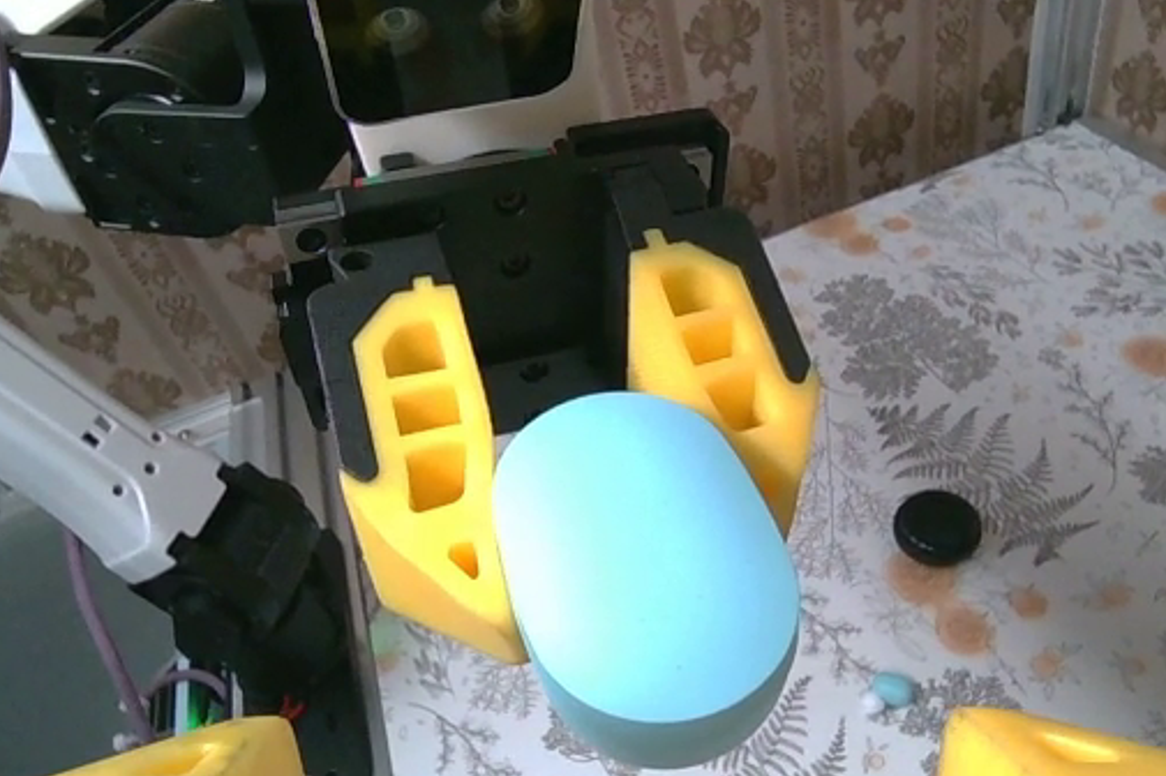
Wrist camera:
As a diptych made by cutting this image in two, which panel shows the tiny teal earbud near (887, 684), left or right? right
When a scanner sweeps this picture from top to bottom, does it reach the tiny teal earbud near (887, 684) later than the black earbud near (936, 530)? yes
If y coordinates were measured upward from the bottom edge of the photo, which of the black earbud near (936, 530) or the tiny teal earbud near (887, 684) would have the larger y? the black earbud
